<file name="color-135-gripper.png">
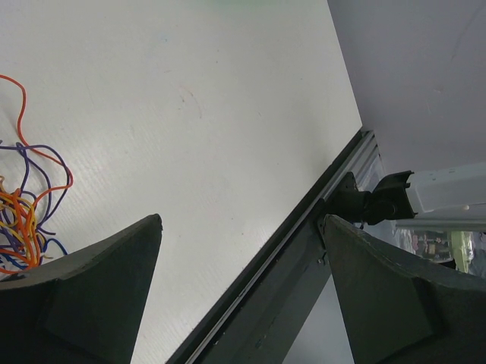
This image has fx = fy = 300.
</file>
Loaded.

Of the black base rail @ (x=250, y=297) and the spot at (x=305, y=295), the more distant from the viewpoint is the spot at (x=305, y=295).
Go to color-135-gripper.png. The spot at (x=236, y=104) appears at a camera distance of 16 inches.
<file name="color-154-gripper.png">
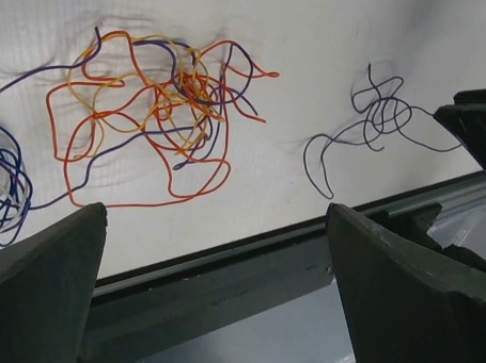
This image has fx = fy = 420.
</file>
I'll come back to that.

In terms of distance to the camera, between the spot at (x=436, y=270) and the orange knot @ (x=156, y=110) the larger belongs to the orange knot @ (x=156, y=110).
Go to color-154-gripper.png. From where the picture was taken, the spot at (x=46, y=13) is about 9 inches away.
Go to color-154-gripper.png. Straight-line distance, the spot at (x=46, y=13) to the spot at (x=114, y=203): 6 inches.
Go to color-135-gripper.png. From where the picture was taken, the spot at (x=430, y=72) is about 26 inches away.
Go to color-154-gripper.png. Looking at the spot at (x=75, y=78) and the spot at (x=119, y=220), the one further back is the spot at (x=119, y=220).
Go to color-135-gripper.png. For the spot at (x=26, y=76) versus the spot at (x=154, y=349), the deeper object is the spot at (x=154, y=349).
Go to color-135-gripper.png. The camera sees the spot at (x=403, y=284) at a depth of 3 inches.
